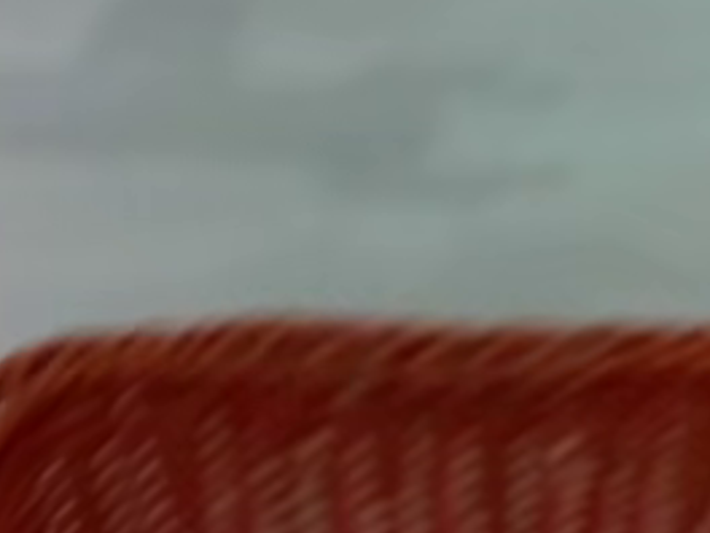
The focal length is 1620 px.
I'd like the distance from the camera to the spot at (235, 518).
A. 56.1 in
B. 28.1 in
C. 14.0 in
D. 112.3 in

C

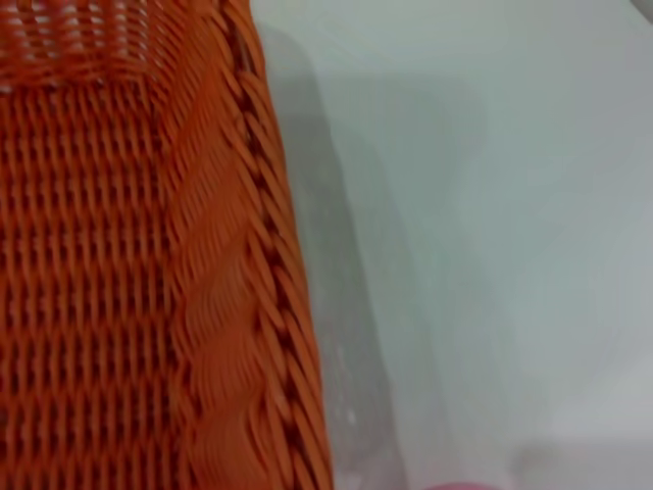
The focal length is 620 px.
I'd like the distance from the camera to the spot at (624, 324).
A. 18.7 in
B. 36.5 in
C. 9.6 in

C

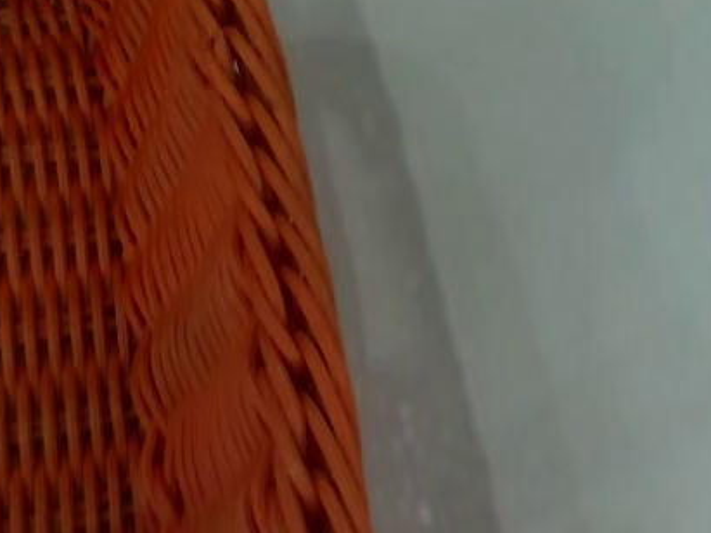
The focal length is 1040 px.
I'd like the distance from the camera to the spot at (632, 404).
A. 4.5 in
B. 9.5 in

B

